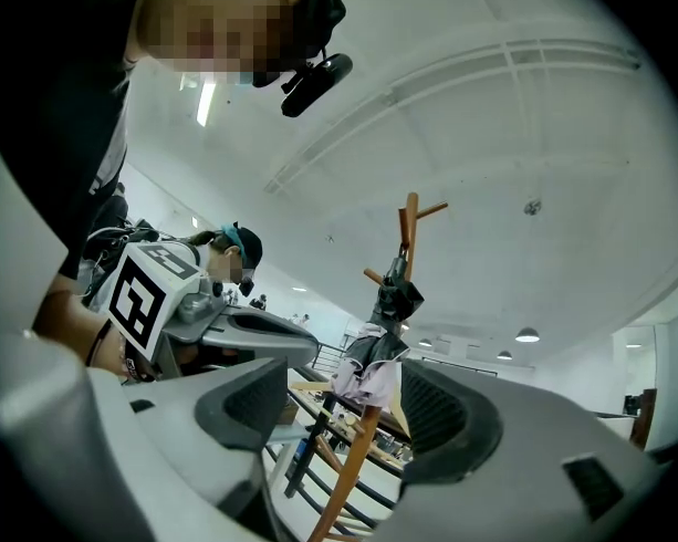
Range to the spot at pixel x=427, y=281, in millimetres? approximately 4180 millimetres
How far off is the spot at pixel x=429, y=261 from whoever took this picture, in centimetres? approximately 355.4 centimetres
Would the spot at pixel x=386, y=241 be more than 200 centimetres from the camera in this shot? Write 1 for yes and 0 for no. 1
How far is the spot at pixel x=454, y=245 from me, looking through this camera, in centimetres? approximately 282.0 centimetres
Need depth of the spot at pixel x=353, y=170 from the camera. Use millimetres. approximately 2409 millimetres
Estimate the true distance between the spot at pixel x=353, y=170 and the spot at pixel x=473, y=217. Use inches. approximately 80.8 inches
